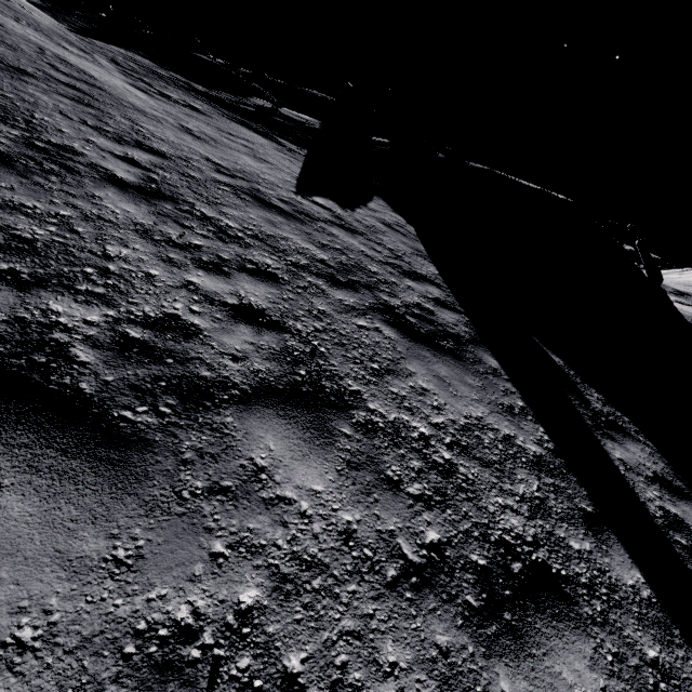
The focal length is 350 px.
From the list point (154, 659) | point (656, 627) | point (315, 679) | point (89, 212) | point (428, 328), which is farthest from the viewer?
point (428, 328)

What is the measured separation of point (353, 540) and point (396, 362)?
7.48ft

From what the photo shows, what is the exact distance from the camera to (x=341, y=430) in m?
2.88

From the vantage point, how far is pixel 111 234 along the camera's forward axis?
3.75m

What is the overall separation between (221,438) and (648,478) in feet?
17.8

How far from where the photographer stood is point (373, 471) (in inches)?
105

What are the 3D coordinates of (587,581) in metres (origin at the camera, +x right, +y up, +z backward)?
(1.92, -1.86, -2.74)

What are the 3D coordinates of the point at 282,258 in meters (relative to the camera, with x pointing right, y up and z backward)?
(-0.94, 1.29, -5.12)

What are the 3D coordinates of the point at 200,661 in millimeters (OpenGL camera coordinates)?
(-620, -1343, -1475)

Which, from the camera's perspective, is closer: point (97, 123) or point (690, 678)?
point (690, 678)

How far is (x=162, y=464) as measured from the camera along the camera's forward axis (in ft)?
6.73

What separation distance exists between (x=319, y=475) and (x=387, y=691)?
115cm

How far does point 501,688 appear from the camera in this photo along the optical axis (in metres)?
1.89

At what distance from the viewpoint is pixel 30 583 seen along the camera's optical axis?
1.44 m

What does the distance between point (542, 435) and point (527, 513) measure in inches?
59.1

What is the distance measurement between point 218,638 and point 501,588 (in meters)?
1.85

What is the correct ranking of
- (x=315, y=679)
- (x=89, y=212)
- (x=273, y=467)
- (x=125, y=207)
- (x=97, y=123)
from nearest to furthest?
(x=315, y=679) < (x=273, y=467) < (x=89, y=212) < (x=125, y=207) < (x=97, y=123)

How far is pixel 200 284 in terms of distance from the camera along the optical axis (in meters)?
3.70

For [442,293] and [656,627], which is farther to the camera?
[442,293]

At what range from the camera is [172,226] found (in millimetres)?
4477

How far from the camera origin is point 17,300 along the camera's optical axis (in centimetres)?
254

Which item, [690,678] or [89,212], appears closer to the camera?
[690,678]

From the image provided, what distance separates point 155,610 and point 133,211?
14.5 ft
